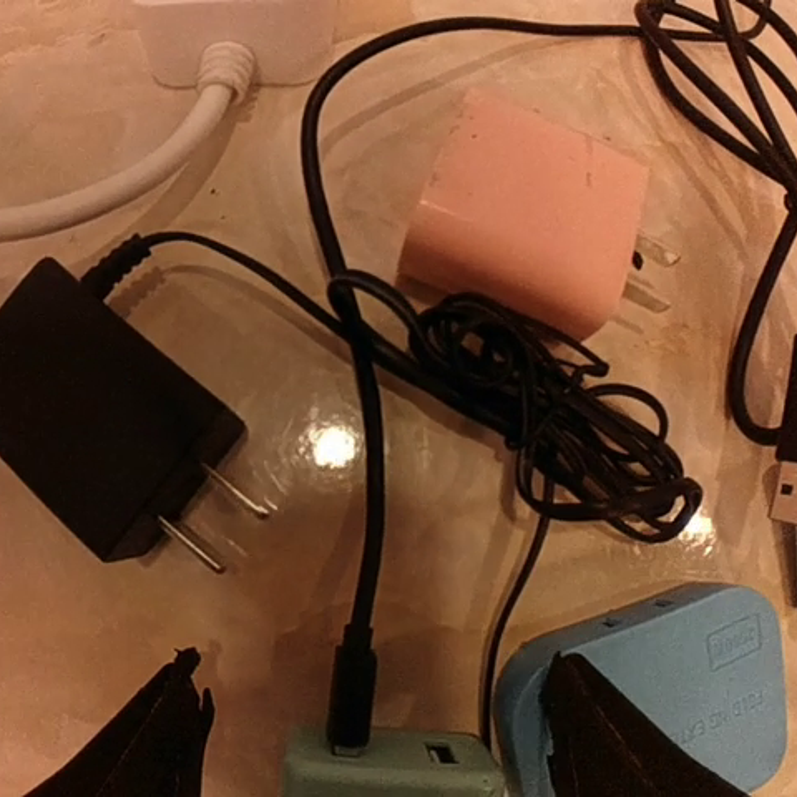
Hey, is the blue adapter located at (x=698, y=658) off to the right of your fingertips? Return a boolean.
Answer:
true
Relative to the blue adapter located at (x=698, y=658), tell me if the pale green plug located at (x=397, y=769) is right or left in the image.
Answer:
left
